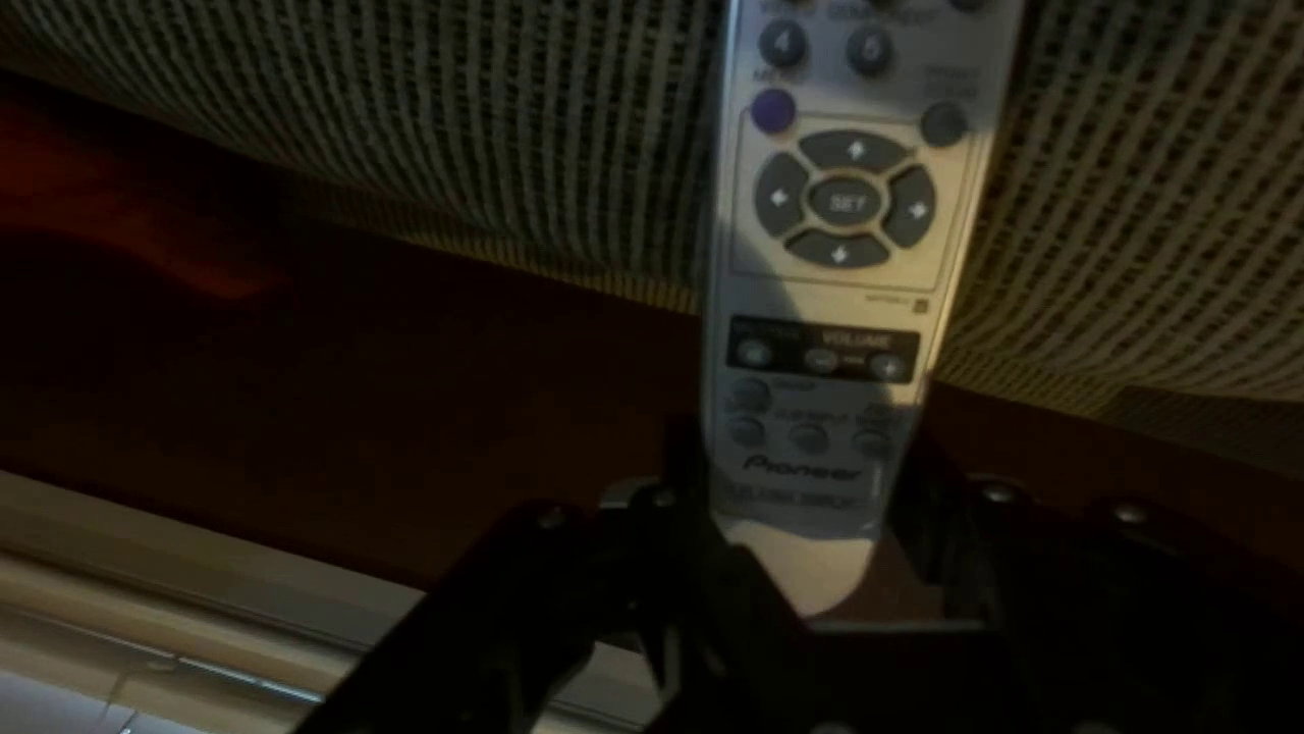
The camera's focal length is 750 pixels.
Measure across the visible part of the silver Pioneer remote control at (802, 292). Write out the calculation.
True size ≈ 4.1 cm
Endpoints: (711, 281), (948, 310)
Apparent size = √((948 − 711)² + (310 − 281)²) = 239 px
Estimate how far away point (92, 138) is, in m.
0.233
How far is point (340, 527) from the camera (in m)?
0.407
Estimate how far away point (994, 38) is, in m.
0.106
